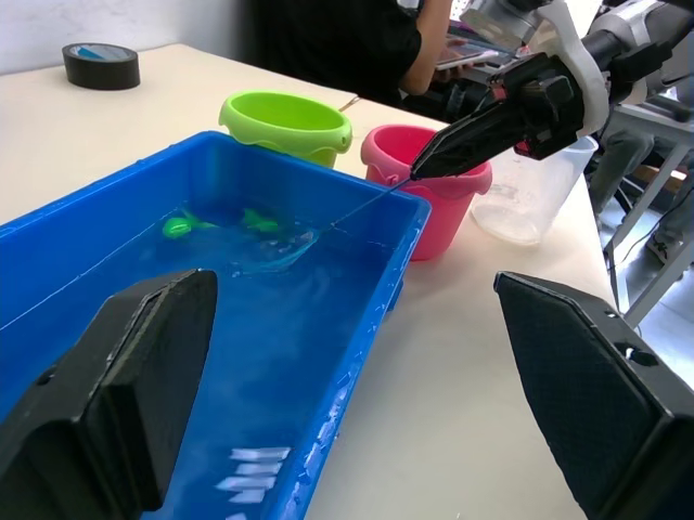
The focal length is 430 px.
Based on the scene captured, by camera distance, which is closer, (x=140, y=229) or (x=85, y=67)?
(x=140, y=229)

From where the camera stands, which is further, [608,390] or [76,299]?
[76,299]

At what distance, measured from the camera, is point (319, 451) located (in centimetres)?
15.0

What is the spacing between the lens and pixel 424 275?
1.153 ft

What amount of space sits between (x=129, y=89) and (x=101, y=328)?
0.665 meters

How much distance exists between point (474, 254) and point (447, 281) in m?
0.070

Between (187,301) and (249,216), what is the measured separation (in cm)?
29.0

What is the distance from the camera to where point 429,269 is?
1.188 ft

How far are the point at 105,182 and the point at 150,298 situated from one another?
0.226m

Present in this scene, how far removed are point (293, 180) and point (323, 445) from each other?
0.753 ft

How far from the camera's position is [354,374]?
17.9 centimetres

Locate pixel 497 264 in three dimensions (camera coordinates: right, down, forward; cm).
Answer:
(14.4, 0.4, 40.5)

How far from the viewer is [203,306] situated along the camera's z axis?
9.2 centimetres

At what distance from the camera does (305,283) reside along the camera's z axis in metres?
0.314

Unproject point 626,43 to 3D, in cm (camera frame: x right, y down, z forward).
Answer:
(17.6, -13.6, 26.3)

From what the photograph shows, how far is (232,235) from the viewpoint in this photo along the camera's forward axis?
0.341 metres

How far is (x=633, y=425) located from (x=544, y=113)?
0.235 meters

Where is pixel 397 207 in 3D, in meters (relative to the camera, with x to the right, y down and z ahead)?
(0.038, -0.039, 0.311)

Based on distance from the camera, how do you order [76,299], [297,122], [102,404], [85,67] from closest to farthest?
1. [102,404]
2. [76,299]
3. [297,122]
4. [85,67]

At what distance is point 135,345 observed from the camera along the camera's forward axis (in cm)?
6.2

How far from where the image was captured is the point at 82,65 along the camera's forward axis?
0.573m

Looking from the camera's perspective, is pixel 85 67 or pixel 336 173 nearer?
pixel 336 173

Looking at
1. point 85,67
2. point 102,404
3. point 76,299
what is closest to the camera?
point 102,404
